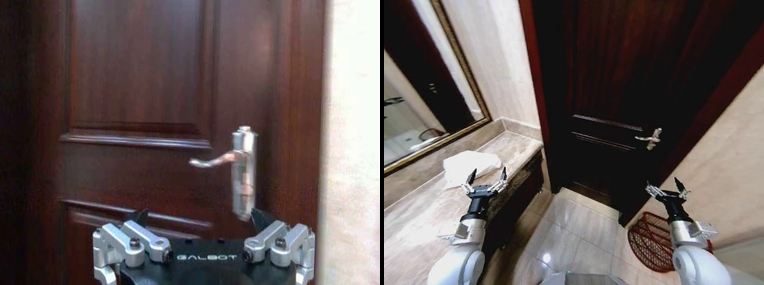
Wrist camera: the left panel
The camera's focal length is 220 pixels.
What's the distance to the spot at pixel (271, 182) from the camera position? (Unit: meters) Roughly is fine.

Around 0.37 meters

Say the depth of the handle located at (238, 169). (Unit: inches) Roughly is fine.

Around 19 inches

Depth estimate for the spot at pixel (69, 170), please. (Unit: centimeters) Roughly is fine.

Around 64 centimeters

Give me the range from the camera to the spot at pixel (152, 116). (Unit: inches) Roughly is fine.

Around 22 inches

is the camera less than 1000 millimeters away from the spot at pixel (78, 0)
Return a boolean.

True

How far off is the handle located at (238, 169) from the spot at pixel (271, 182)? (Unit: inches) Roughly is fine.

Around 4 inches

